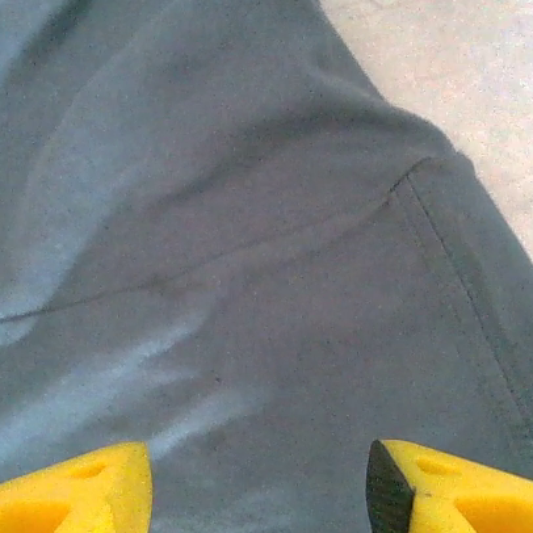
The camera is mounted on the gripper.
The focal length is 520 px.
### What up/down adjustment of the end effector, in its own frame, centers it on the grey cloth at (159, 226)? Answer in a sentence.
I'd say 0.6 centimeters up.

### How far forward, along the gripper's axis, is the grey cloth from the tips of the jaws? Tell me briefly.
Roughly 10.6 centimeters ahead of the tips.

### How far left or right should I steer the arm to line up with the grey cloth? Tell me briefly.
Around 3.5 centimeters to the left.

